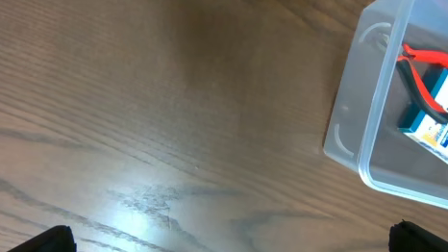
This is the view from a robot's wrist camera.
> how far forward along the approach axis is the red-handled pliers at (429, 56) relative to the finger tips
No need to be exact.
26 centimeters
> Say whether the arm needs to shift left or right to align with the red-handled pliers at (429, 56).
right
